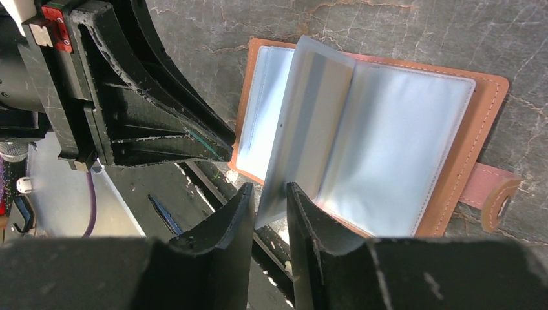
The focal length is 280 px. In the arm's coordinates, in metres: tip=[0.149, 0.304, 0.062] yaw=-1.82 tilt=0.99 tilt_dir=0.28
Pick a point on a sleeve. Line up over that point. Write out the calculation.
Sleeve: at (311, 116)
Going straight down, the gripper lands at: (317, 176)
Error right in the picture ≈ 0.018 m, after correcting for the viewing angle (in raw pixels, the point is left of the landing spot)
Error up in the picture ≈ 0.039 m
Picture right, in the arm's axes = (cos(yaw), sin(yaw)) = (cos(-1.82), sin(-1.82)) = (-0.247, -0.969)
Picture up, in the arm's axes = (-sin(yaw), cos(yaw)) = (0.969, -0.247)
Move = error right * picture right + error up * picture up = 0.018 * (-0.247, -0.969) + 0.039 * (0.969, -0.247) = (0.033, -0.027) m
Target = tip + move = (0.149, 0.304) + (0.033, -0.027) = (0.182, 0.277) m
Distance to move = sqrt(0.033^2 + (-0.027)^2) = 0.043 m
Already lined up (within 0.02 m)? 0.043 >= 0.02, so no
